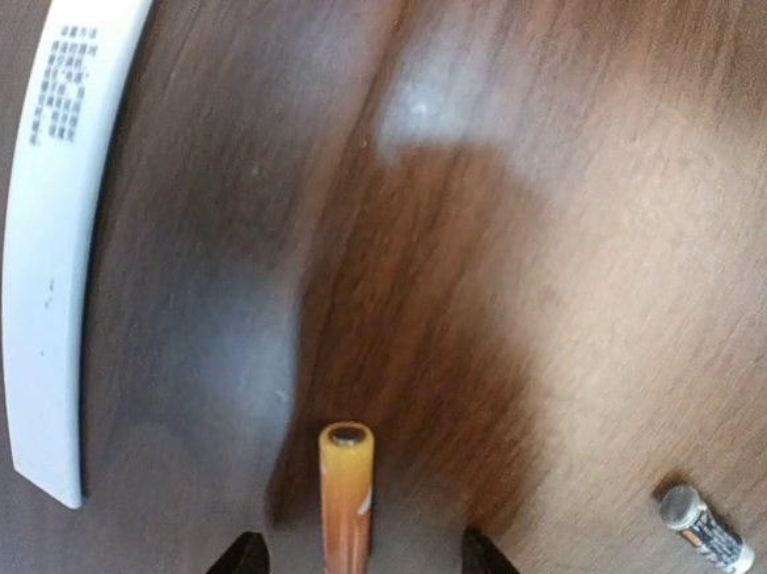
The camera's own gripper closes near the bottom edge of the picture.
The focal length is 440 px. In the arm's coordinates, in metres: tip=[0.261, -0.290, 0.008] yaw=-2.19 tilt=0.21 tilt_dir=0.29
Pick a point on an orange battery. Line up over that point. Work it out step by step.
Orange battery: at (348, 518)
Spot straight below the gripper: (363, 556)
Error right in the picture ≈ -0.002 m
Error up in the picture ≈ 0.015 m
Picture right, in the arm's axes = (cos(yaw), sin(yaw)) = (cos(-2.19), sin(-2.19)) = (-0.580, -0.814)
Picture up, in the arm's axes = (-sin(yaw), cos(yaw)) = (0.814, -0.580)
Move = error right × picture right + error up × picture up = -0.002 × (-0.580, -0.814) + 0.015 × (0.814, -0.580) = (0.013, -0.007) m
Target = tip + move = (0.261, -0.290) + (0.013, -0.007) = (0.274, -0.297) m
Distance to move = √(0.013² + (-0.007)²) = 0.015 m
Lined up to begin with (within 0.02 m)? 0.015 < 0.02, so yes
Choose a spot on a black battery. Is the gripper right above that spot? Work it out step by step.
Black battery: at (706, 526)
Spot straight below the gripper: (363, 556)
Error right in the picture ≈ 0.080 m
Error up in the picture ≈ 0.014 m
Picture right, in the arm's axes = (cos(yaw), sin(yaw)) = (cos(-2.19), sin(-2.19)) = (-0.580, -0.814)
Picture up, in the arm's axes = (-sin(yaw), cos(yaw)) = (0.814, -0.580)
Move = error right × picture right + error up × picture up = 0.080 × (-0.580, -0.814) + 0.014 × (0.814, -0.580) = (-0.035, -0.073) m
Target = tip + move = (0.261, -0.290) + (-0.035, -0.073) = (0.226, -0.363) m
Distance to move = √((-0.035)² + (-0.073)²) = 0.081 m
Lined up (within 0.02 m)? 0.081 ≥ 0.02, so no
